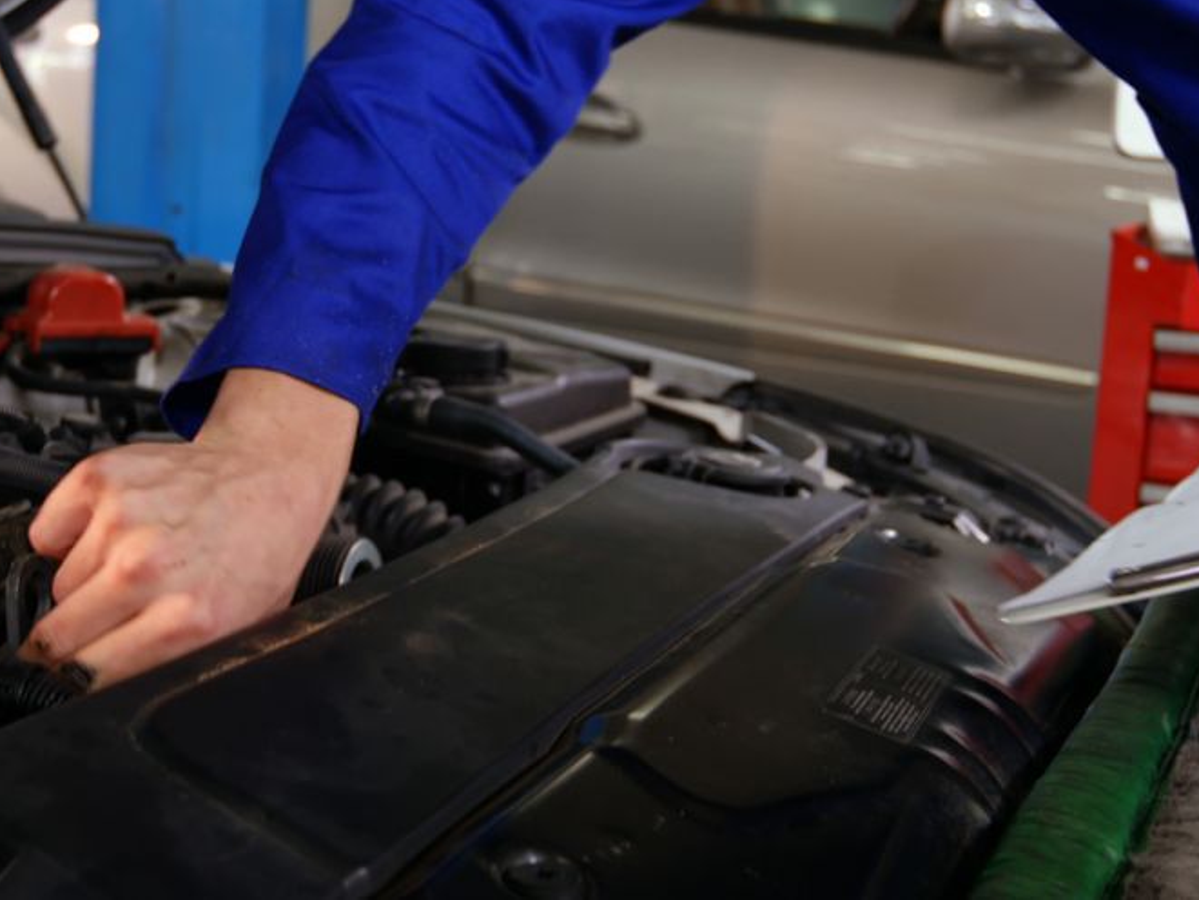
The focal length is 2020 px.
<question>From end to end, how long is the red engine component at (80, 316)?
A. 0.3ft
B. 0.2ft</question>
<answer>A. 0.3ft</answer>
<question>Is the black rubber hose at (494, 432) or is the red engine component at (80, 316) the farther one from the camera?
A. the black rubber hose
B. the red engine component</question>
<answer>B. the red engine component</answer>
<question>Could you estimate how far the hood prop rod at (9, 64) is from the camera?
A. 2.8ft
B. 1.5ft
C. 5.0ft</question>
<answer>C. 5.0ft</answer>
